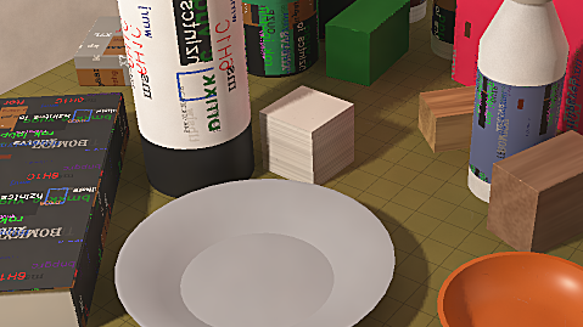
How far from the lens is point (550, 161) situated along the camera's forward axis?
0.53 m

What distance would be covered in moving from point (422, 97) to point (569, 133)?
0.12 m

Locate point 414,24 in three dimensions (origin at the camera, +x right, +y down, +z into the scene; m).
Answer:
(0.112, -0.126, 0.818)

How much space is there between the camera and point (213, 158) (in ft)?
1.92

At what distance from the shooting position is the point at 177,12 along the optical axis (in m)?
0.53

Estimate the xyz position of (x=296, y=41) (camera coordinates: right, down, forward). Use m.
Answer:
(0.004, -0.098, 0.726)

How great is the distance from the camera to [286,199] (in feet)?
1.87

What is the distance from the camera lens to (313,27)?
2.409ft

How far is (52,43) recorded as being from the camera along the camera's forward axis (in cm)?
109.2

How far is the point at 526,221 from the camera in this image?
1.714 feet

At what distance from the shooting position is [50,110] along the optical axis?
2.102ft

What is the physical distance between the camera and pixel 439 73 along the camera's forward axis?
73.7cm

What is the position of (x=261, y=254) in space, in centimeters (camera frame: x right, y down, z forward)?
(-1.9, 5.6, 54.1)
